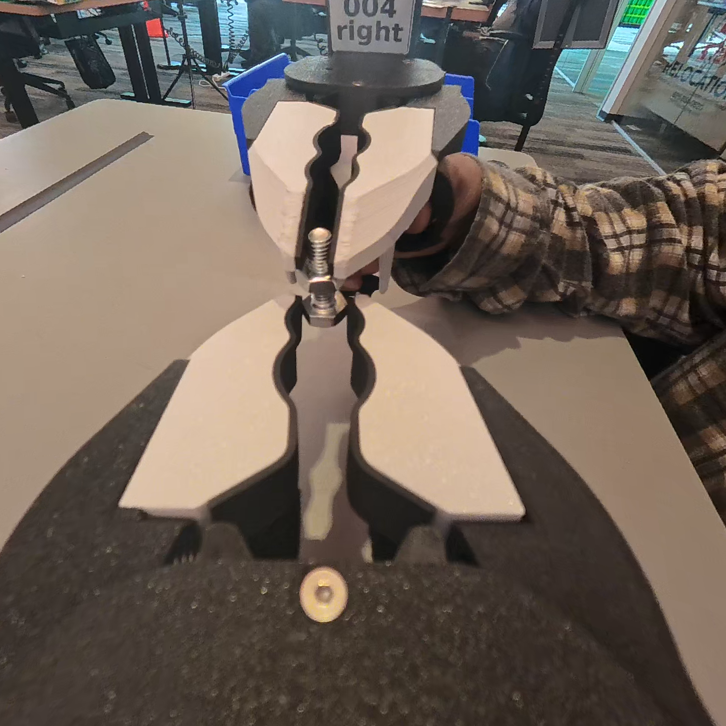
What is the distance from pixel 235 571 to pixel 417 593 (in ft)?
0.078

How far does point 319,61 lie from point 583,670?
0.737ft

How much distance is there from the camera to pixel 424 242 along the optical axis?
223mm

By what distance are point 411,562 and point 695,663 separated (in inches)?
8.65

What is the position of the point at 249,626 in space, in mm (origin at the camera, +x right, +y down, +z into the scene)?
(-14, 31, 49)

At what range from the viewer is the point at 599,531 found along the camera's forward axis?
0.223 feet

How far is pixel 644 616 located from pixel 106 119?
2.589 feet

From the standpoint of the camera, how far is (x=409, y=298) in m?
0.344

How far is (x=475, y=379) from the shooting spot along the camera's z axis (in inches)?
3.73

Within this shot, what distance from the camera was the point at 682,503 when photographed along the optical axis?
251 millimetres

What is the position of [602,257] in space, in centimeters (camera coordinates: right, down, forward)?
(18.1, -8.4, 31.1)

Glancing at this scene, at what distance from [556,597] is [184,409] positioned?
0.070m

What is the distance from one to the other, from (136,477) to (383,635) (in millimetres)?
46

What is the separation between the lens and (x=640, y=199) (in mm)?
312

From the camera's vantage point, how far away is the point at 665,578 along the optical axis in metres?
0.222

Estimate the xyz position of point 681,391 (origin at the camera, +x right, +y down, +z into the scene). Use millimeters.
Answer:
(251, 18, 341)

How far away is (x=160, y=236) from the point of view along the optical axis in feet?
1.184

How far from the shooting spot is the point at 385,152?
12.4cm
